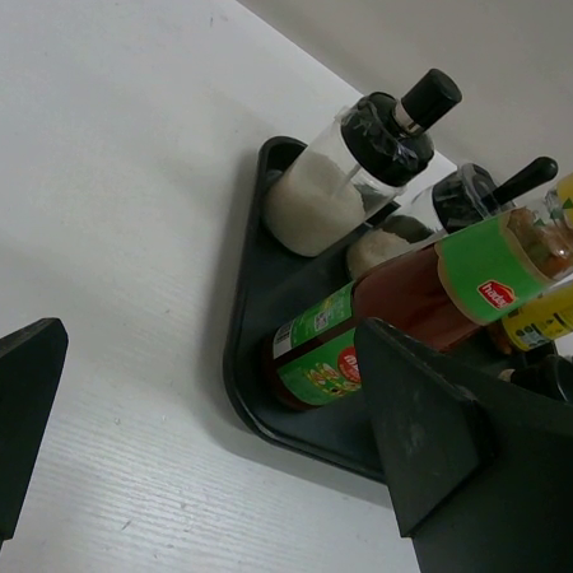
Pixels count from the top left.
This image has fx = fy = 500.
What's the fingertip-to-target distance if the target is the black tray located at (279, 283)? Measure in centimetres. 19.6
